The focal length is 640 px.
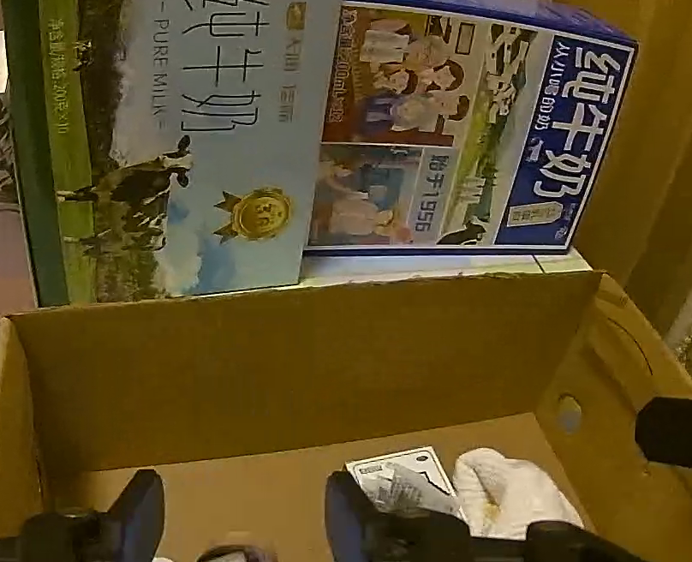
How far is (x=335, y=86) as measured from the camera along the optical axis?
17.92 inches

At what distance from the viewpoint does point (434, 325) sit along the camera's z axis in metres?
0.347

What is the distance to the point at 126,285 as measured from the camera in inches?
17.66

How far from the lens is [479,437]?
1.373ft

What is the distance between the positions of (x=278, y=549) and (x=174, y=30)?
30.2 cm

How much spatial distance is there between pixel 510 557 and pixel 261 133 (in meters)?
0.359

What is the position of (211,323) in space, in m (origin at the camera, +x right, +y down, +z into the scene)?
(-0.063, 0.020, 0.296)

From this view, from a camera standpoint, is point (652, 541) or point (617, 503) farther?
point (617, 503)

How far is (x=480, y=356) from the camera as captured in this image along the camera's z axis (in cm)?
37.9

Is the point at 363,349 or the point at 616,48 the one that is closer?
the point at 363,349

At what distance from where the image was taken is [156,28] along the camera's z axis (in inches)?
13.34

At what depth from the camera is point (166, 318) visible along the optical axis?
0.935ft

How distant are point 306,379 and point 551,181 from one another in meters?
0.336

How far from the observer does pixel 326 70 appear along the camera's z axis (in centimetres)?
40.1

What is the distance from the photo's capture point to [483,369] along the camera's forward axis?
389 millimetres

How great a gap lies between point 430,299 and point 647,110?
0.533 meters

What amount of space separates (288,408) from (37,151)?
0.721 feet

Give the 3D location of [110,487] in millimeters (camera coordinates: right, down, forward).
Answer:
(-134, 119, 336)

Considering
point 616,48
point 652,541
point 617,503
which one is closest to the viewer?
point 652,541

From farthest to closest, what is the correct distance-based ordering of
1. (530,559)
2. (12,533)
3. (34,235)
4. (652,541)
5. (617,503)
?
(34,235) → (617,503) → (652,541) → (12,533) → (530,559)

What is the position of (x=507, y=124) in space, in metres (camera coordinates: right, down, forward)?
(0.137, -0.130, 0.513)

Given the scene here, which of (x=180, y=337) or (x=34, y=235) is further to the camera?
(x=34, y=235)

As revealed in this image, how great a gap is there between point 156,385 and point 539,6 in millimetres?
441
